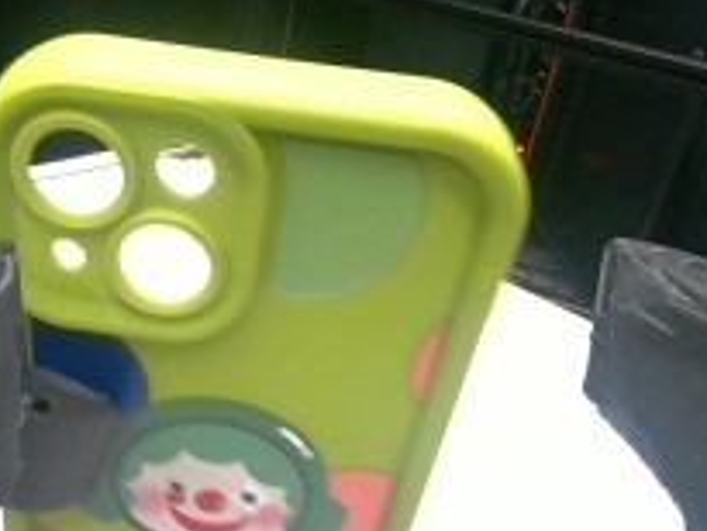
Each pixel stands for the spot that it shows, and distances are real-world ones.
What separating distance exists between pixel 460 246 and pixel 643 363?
2.9cm

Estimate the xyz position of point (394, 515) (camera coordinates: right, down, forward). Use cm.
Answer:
(0.7, 4.3, 13.5)

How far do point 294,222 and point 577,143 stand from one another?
196.4cm

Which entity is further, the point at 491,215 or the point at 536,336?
the point at 536,336

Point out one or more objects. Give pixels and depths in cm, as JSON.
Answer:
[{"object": "case", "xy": [274, 339], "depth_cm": 11.5}]

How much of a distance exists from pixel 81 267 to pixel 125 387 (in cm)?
2.2

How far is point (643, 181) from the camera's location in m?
1.76

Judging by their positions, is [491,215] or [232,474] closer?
[491,215]

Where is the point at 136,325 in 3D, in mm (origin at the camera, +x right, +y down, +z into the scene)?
(-32, 9, 109)

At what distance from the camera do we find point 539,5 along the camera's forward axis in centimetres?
191.2

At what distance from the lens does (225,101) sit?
97 mm

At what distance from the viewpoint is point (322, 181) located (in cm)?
10.4

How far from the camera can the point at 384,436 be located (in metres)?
0.12

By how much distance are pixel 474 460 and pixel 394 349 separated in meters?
0.27

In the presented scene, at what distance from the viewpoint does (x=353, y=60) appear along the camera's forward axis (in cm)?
169.4

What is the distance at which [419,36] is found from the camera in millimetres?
1605

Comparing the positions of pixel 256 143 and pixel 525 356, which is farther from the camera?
pixel 525 356

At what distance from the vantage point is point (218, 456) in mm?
126
